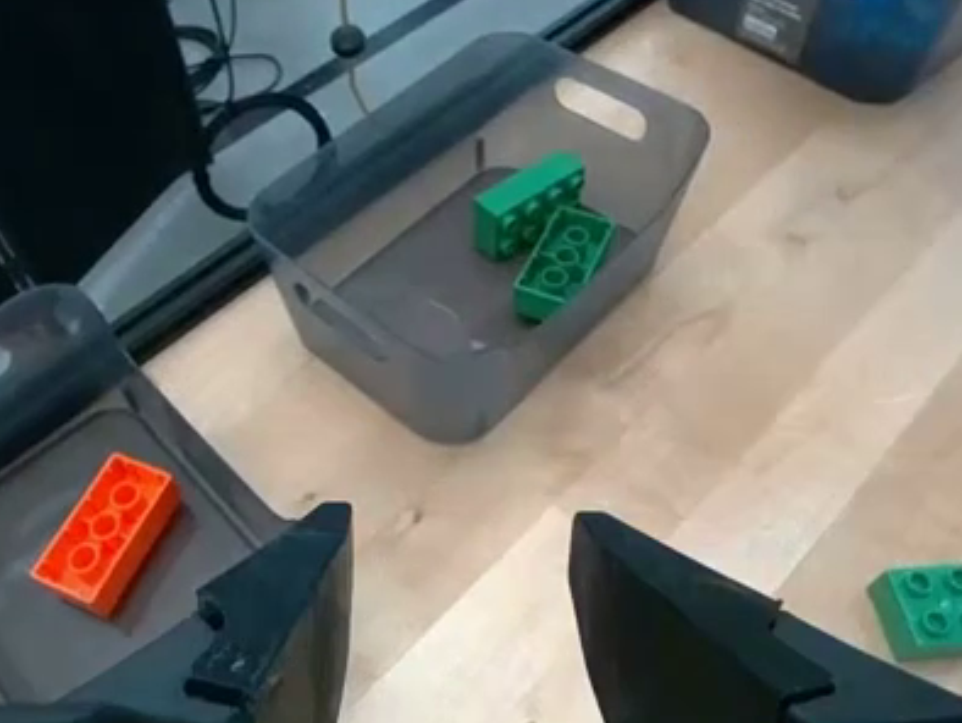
Operator: With only leftward moves allowed in the camera's view, which of the orange block seen at 96,555 or the small green block seen at 936,619 should be moved to close the gap between them?
Robot: the small green block
Operator: Which way could the orange block seen at 96,555 slide in the image and risk hitting the small green block seen at 936,619, left or right?
Robot: right
